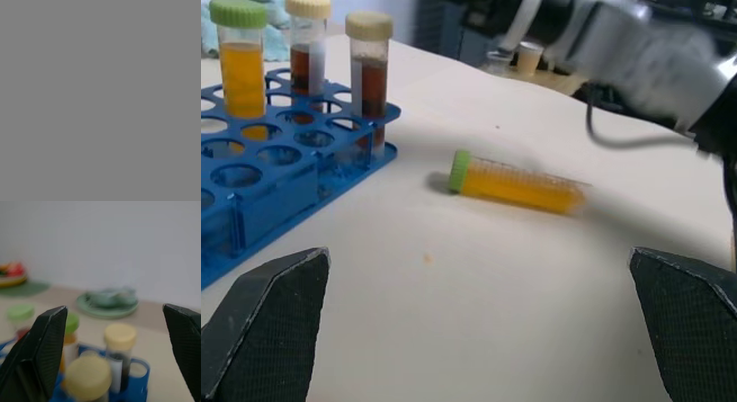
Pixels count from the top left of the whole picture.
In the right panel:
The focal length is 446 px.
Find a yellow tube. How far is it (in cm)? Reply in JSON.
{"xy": [518, 186], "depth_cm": 35.9}
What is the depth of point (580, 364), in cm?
23.9
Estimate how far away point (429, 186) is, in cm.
37.1
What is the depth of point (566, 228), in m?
0.351
